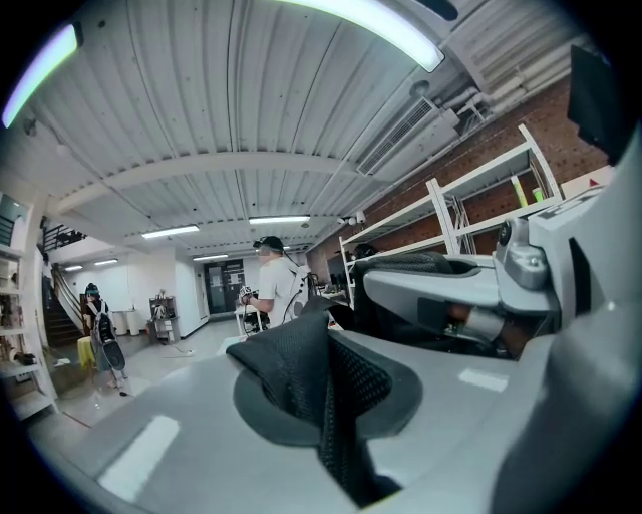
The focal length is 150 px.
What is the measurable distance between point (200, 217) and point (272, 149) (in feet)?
7.84

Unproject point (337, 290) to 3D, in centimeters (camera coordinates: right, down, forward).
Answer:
(48.2, 98.2, 424.0)

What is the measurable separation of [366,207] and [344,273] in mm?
1652

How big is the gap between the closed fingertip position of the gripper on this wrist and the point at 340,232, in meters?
4.30

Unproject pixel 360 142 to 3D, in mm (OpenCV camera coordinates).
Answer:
(545, -1558, 1745)

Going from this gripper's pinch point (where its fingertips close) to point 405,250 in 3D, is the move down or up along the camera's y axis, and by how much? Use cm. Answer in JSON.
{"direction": "up", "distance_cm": 12.2}

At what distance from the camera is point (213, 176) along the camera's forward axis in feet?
5.92

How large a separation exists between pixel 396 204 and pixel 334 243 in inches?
98.72

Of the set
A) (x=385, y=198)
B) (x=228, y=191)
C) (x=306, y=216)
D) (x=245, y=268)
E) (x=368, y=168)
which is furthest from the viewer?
(x=245, y=268)

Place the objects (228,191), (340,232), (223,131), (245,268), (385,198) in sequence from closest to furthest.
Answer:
(223,131), (228,191), (385,198), (340,232), (245,268)

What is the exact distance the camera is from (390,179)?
216.4 cm

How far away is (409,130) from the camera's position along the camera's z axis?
123.5 cm

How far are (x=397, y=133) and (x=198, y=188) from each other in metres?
2.93

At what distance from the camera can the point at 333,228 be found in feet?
14.93

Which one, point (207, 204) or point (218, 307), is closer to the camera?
point (207, 204)

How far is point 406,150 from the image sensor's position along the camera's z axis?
151.0 centimetres

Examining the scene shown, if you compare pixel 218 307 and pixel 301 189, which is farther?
pixel 218 307

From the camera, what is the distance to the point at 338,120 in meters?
1.39

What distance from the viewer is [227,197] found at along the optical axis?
7.898 feet

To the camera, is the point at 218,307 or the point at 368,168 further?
the point at 218,307

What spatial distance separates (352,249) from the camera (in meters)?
3.22

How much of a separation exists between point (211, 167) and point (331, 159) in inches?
63.55

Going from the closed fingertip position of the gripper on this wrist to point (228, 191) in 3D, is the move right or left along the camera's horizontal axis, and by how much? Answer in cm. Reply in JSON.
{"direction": "left", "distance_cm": 159.6}

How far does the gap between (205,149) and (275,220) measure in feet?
5.88

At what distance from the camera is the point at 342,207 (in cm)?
386.1

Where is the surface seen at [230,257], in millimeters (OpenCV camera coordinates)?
(-3247, 46, 4982)

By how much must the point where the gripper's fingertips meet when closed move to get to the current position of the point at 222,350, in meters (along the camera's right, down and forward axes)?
(-1.080, 0.980, 1.212)
